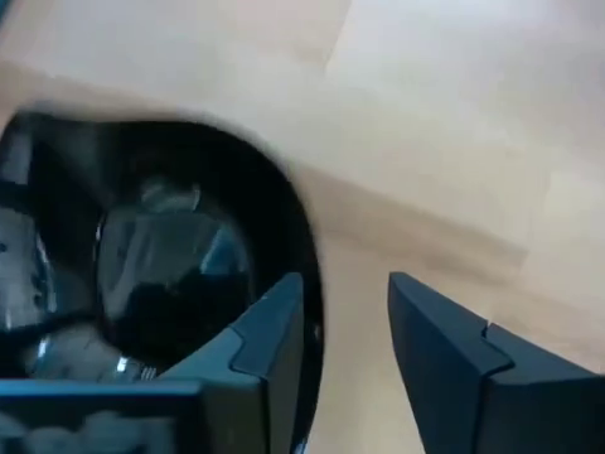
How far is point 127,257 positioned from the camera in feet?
0.398

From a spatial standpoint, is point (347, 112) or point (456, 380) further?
point (347, 112)

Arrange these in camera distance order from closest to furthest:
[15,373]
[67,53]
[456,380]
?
1. [456,380]
2. [15,373]
3. [67,53]

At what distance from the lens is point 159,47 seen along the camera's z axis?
5.30 inches

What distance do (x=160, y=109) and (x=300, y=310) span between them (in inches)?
3.33

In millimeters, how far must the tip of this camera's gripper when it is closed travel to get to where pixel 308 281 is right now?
23

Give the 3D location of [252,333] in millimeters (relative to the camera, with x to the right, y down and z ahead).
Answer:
(-9, 18, 72)

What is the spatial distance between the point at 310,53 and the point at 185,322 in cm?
9.4

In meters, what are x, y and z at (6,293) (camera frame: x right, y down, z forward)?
(-0.081, 0.018, 0.114)

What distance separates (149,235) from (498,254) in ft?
0.361

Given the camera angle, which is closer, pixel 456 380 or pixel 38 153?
pixel 456 380

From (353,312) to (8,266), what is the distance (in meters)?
0.100

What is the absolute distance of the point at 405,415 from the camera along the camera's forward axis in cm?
12.9

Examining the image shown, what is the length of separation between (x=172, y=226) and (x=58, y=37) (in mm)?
74

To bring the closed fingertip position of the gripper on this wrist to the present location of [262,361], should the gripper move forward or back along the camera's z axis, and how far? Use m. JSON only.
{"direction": "back", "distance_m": 0.046}

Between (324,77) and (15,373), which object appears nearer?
(15,373)

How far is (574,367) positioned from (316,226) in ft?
0.273

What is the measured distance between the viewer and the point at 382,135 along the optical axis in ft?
0.441

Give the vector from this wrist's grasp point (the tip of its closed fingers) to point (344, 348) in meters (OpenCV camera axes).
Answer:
(-0.001, 0.021, 0.021)

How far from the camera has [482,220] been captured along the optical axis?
13.3cm

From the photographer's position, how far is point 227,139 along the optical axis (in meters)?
0.125

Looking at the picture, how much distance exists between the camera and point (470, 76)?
13.6cm

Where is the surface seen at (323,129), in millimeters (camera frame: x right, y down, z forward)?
(7, -32, 134)

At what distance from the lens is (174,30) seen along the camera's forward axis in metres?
0.135

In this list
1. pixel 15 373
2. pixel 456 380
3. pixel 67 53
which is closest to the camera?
pixel 456 380

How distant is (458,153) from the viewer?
134mm

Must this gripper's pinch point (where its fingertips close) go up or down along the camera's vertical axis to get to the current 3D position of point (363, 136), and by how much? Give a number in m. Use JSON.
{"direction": "up", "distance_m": 0.048}
